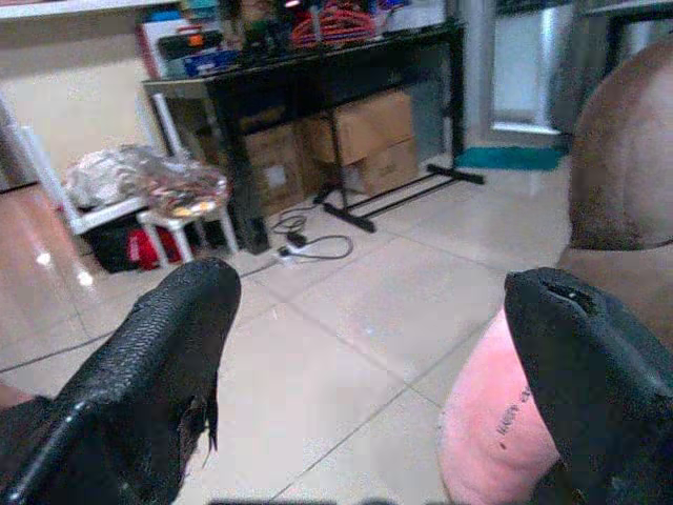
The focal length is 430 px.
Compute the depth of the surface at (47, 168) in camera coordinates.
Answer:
about 59.6 inches
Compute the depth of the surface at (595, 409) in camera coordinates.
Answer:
about 2.8 inches
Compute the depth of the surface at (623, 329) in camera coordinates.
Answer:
about 2.7 inches
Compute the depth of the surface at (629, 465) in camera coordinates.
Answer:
about 2.5 inches
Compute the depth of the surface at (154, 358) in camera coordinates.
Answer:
about 2.5 inches
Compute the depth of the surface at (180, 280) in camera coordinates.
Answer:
about 3.3 inches
